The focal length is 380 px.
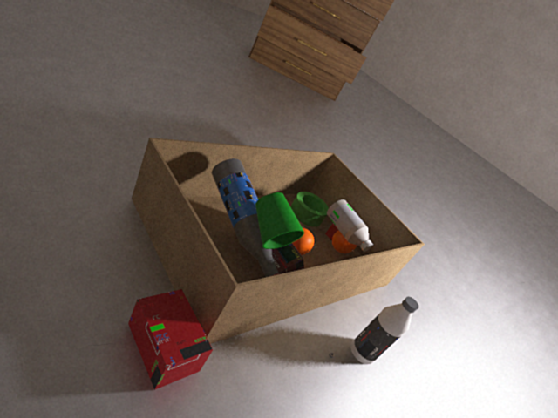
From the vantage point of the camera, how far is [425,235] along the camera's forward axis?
1.433m

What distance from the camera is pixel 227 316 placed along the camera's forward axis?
635mm

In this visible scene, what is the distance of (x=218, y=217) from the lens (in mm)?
961

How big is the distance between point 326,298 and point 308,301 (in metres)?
0.068

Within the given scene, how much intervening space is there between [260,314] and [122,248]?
0.307m

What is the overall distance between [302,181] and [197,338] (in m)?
0.703

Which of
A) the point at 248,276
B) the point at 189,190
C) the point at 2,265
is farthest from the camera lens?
the point at 189,190

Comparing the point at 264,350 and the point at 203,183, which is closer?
the point at 264,350

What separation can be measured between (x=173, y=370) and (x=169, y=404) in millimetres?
56

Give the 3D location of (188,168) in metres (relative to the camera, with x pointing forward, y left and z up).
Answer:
(0.901, 0.217, 0.097)

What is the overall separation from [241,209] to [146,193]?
0.208 meters

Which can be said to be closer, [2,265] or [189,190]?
[2,265]

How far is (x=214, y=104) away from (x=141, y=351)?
1100 millimetres

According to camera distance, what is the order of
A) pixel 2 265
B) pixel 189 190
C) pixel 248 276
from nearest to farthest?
pixel 2 265 → pixel 248 276 → pixel 189 190

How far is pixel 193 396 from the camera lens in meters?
0.594

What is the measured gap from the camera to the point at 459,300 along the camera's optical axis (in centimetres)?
118.3

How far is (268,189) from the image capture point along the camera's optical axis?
3.707 feet

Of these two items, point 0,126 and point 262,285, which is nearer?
point 262,285

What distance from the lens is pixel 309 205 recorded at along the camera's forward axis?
1.184 m

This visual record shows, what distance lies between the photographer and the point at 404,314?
2.411ft

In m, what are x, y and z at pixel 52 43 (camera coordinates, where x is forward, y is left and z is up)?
(1.291, 0.778, 0.571)

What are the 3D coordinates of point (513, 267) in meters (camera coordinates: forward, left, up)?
(1.574, -0.982, -0.247)

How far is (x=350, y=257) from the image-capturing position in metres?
1.089
